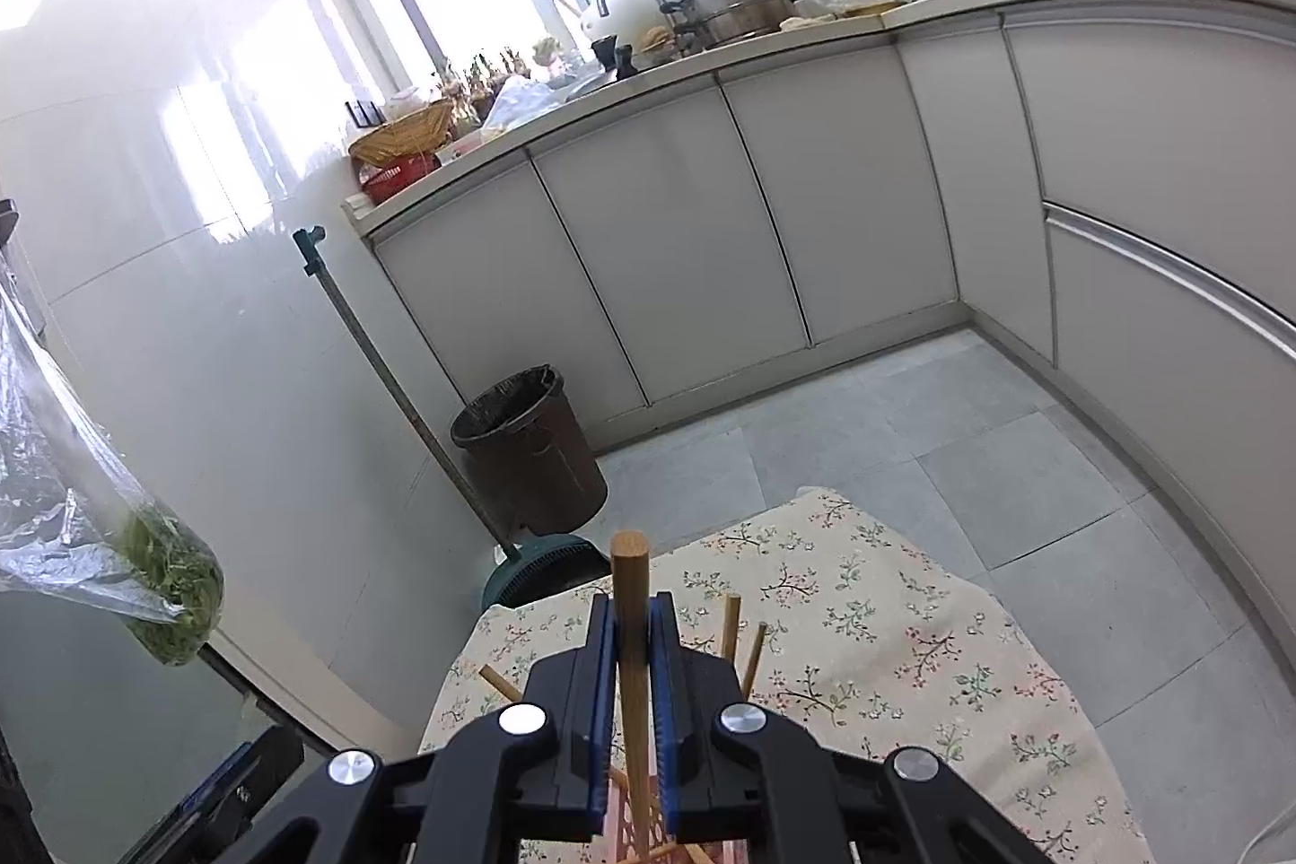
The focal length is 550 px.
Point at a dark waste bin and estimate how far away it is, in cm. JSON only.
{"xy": [520, 432], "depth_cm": 102.0}
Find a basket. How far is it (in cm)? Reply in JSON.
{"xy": [420, 132], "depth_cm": 99.2}
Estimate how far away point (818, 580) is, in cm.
49.1
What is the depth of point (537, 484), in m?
1.100
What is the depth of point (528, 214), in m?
1.024
